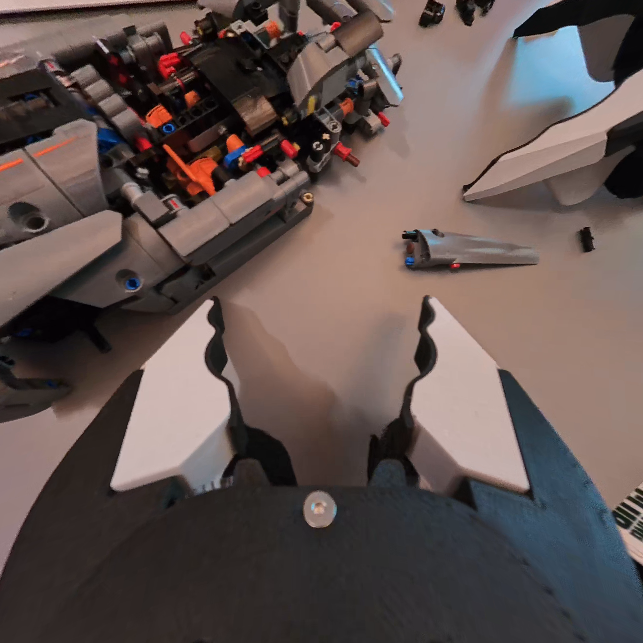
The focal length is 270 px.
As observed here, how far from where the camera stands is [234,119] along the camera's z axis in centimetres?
14.3

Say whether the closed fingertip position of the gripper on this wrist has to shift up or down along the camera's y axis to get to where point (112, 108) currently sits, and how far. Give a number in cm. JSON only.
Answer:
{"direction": "up", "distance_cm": 6.5}

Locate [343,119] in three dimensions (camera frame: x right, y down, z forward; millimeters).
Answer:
(14, -126, 169)

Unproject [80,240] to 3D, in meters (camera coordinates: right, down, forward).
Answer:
(-0.082, -0.028, 0.092)

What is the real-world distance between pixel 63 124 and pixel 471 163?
21.8 cm

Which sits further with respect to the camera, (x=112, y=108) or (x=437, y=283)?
(x=437, y=283)

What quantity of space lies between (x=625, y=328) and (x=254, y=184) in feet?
0.798

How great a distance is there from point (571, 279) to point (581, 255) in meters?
0.021

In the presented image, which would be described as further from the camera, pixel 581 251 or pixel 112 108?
pixel 581 251

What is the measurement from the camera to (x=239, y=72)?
0.427 feet

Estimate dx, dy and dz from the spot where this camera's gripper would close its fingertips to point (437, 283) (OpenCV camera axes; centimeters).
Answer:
(7.2, -0.8, 1.6)

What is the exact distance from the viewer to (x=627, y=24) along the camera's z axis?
167mm

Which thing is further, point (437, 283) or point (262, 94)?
point (437, 283)

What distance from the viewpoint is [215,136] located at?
146mm

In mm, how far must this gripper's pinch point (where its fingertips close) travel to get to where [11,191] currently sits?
120

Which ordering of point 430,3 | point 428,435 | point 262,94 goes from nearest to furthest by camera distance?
1. point 428,435
2. point 262,94
3. point 430,3

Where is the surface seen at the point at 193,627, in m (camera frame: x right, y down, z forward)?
(-0.018, 0.042, 0.037)

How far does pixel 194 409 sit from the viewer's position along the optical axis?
72 mm

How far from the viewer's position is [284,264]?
15.9 cm

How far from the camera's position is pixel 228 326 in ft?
0.488

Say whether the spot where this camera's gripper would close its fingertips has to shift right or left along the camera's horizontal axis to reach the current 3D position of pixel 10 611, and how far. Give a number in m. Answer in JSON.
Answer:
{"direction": "left", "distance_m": 0.048}

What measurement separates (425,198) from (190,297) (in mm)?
158

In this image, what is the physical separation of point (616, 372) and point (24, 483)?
327 millimetres

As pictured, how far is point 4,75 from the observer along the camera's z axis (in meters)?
0.091

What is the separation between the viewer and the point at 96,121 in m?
0.107

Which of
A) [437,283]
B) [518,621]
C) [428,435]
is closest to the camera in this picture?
[518,621]

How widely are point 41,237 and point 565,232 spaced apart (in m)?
0.278
